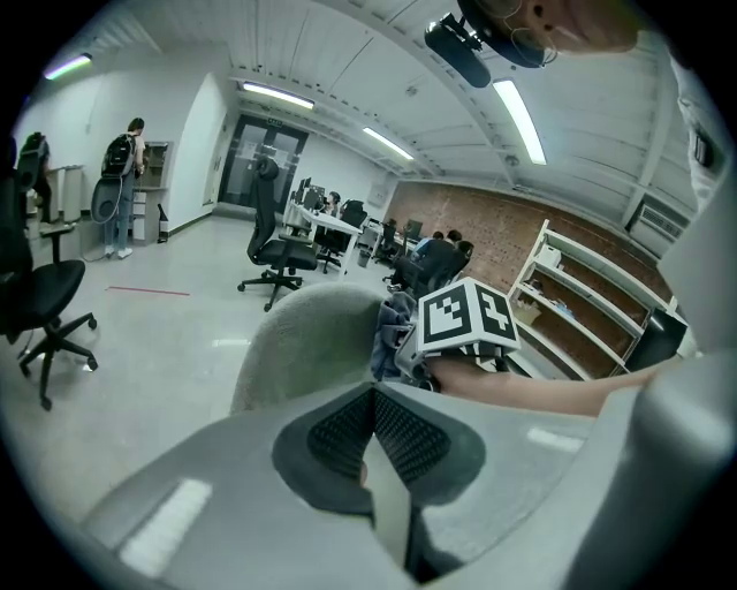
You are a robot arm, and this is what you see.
Q: Is the gap between the camera and the spot at x=413, y=190 smaller than 10 m? Yes or no?
A: yes
Q: Give me the depth of the spot at x=331, y=322. Round it.
A: 0.3 m
Q: Please tell me the depth of the spot at x=384, y=289 as seen from the camera. Round it.
A: 2.7 m
Q: Report the depth value at the spot at x=422, y=333. Round it.
A: 0.2 m
Q: which one closer to camera, the spot at x=343, y=212 or the spot at x=389, y=331?
A: the spot at x=389, y=331
